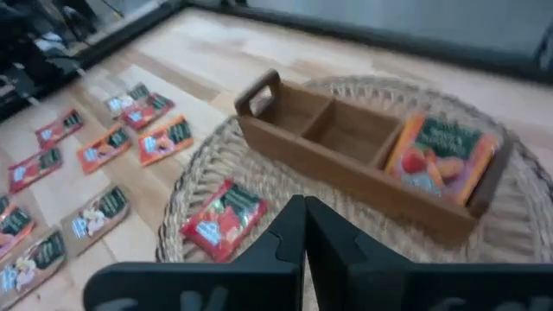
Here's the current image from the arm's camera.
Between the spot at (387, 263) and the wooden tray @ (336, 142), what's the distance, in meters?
My estimate is 0.261 meters.
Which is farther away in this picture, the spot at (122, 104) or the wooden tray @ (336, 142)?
That would be the spot at (122, 104).
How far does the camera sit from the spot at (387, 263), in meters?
Roughly 0.058 meters.
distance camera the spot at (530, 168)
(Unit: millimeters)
Its depth is about 256 millimeters.
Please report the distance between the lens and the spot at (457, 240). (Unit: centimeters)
Its depth is about 21.6 centimeters.
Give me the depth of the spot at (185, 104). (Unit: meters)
It's roughly 0.452 meters from the lens.
